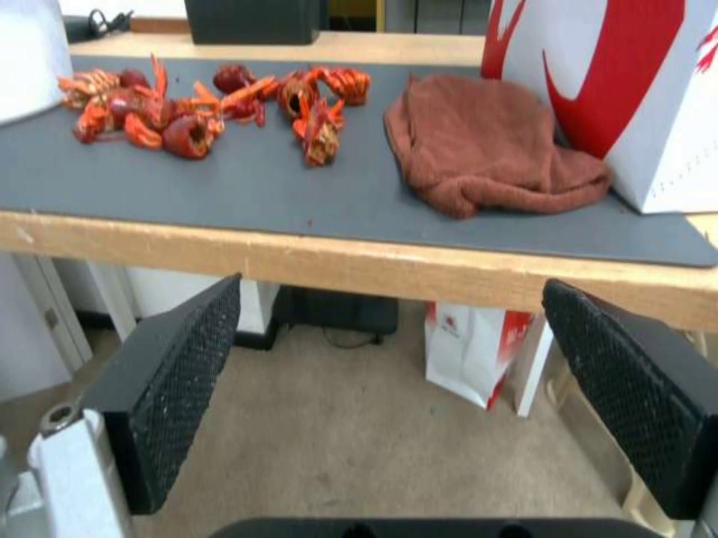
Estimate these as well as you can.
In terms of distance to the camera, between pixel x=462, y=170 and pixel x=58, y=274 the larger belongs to pixel x=58, y=274.
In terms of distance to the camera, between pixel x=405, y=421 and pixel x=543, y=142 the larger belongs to pixel x=405, y=421.
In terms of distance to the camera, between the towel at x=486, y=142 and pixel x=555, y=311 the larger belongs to the towel at x=486, y=142.
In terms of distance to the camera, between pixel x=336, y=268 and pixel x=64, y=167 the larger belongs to pixel x=64, y=167.
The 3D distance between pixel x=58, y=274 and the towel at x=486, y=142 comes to 1512 mm.
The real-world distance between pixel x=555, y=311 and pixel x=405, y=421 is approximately 1048 mm.
